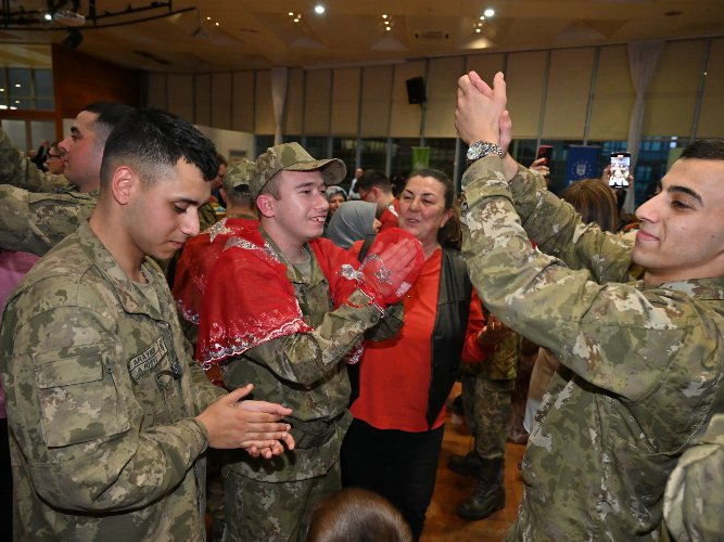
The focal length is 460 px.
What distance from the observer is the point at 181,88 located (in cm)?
1433

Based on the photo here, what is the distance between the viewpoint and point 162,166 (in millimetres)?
1176

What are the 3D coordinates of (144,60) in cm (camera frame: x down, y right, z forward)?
(-576, -593, 1254)

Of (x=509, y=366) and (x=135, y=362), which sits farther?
(x=509, y=366)

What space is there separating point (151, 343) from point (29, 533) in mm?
543

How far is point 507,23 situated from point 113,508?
9488mm

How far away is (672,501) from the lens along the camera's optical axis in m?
0.76

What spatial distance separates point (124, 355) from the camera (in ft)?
3.56

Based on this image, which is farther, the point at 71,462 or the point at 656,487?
the point at 656,487

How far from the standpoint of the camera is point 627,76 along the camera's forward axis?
9.20 metres

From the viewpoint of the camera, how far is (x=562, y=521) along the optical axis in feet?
3.97

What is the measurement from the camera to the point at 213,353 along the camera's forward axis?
151 cm

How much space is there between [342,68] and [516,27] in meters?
4.98

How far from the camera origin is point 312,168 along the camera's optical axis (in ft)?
5.67

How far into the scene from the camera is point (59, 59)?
1125 cm

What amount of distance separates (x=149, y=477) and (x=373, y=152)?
11946 millimetres

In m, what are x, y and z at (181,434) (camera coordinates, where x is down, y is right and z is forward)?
(0.40, -0.44, 1.13)

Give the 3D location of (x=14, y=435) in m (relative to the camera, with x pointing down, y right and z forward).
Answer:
(0.37, -0.78, 1.02)

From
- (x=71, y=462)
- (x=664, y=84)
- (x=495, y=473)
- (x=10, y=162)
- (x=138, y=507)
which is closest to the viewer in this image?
(x=71, y=462)

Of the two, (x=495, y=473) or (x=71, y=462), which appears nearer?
(x=71, y=462)

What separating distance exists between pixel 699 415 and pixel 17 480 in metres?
1.63

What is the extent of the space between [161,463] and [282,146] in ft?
3.95

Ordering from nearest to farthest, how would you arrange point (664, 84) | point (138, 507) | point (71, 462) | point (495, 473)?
point (71, 462) < point (138, 507) < point (495, 473) < point (664, 84)
